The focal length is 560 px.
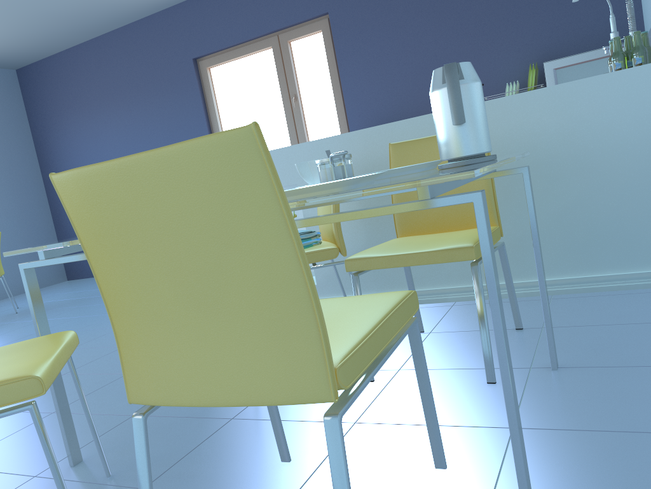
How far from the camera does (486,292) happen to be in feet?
7.72

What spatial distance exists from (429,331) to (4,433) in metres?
1.48

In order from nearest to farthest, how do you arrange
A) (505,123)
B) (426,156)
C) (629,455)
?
(629,455)
(426,156)
(505,123)

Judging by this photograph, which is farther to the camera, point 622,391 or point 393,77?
point 393,77

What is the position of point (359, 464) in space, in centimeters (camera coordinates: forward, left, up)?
(123, -7, -48)

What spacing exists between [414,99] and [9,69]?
4765 mm

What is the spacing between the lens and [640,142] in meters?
2.02

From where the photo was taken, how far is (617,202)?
209 cm

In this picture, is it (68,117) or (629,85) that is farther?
(68,117)

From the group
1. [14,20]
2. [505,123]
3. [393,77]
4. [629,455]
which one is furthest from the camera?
[14,20]

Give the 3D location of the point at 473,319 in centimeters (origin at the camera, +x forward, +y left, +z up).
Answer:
(211, -55, -28)

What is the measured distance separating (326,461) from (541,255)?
0.77m

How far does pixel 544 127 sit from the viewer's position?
7.06 feet

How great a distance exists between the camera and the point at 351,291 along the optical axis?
8.66 feet

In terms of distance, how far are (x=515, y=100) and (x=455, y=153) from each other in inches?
42.8

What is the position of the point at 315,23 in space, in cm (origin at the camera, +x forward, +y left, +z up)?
(484, 8, 189)

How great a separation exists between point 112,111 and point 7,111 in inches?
54.2

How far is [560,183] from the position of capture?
2.16 metres

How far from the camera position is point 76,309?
4289mm

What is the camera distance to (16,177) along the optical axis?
634cm

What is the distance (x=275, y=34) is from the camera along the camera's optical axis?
504 centimetres

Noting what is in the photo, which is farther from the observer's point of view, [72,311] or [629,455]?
[72,311]

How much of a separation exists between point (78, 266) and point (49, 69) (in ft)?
7.32
